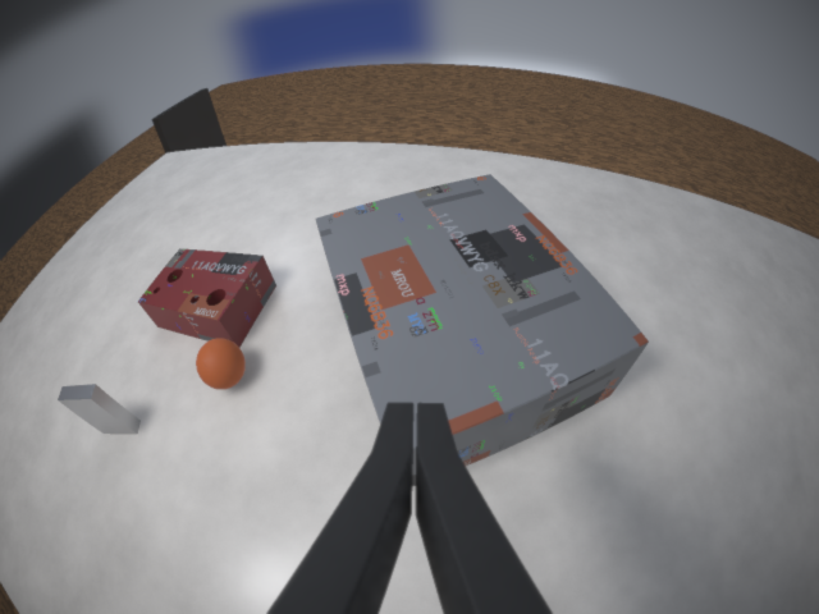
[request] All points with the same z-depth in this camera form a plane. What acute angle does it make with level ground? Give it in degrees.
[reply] 41
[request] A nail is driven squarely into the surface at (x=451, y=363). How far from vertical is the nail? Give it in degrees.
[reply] 0
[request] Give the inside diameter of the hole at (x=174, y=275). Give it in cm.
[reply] 2.0
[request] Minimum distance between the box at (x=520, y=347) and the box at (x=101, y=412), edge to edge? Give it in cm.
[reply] 21.5
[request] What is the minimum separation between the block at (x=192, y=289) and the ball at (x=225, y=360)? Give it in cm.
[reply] 0.9
